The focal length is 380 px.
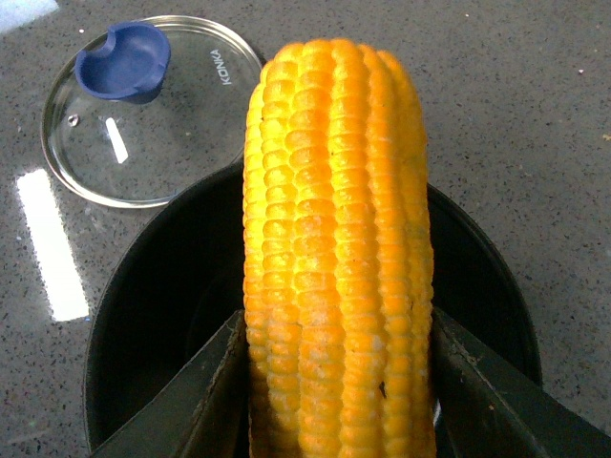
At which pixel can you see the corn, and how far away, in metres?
(334, 248), 0.083 metres

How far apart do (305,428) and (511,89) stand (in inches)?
12.04

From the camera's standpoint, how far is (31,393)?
0.709 ft

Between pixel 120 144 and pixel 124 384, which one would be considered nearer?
pixel 124 384

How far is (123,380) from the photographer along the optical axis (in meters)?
0.154

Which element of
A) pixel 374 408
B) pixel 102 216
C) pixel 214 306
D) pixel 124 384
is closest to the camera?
pixel 374 408

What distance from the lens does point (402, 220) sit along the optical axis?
0.283 ft

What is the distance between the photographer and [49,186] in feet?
0.875

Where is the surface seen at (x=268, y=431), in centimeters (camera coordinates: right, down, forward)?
(-0.8, 4.3, 8.1)

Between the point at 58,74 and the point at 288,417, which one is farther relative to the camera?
the point at 58,74

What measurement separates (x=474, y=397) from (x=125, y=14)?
386 millimetres

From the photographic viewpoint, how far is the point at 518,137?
0.900ft

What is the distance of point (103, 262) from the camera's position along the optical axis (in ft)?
0.803

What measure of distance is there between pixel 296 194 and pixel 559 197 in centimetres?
24.4

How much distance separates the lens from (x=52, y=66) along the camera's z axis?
307 mm

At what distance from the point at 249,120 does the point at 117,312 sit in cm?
9.9

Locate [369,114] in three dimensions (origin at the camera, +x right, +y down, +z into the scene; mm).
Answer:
(15, -28, 90)

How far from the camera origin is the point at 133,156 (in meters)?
0.271
